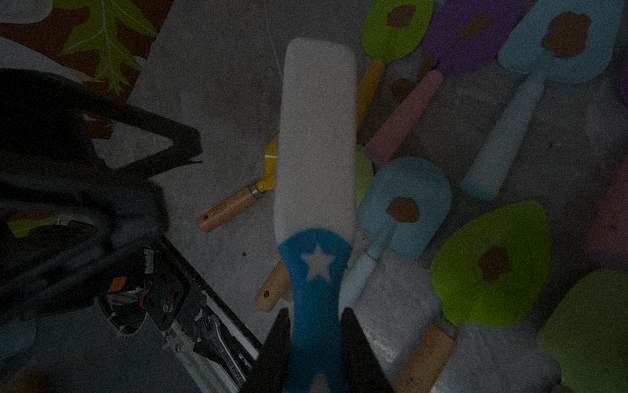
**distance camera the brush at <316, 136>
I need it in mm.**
Somewhere near 93 mm.

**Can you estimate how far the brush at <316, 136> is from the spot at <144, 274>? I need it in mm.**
Roughly 367 mm in a straight line.

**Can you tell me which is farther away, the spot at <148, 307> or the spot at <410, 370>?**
The spot at <148, 307> is the more distant one.

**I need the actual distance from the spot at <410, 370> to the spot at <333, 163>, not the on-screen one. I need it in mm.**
It comes to 184 mm.

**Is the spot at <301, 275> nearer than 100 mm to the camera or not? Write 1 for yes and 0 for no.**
1

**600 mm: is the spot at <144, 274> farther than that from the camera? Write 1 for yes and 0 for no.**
0

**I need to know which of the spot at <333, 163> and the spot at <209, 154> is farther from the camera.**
The spot at <209, 154> lies farther out.

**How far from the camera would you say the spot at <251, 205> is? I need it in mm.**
Depth: 295 mm.

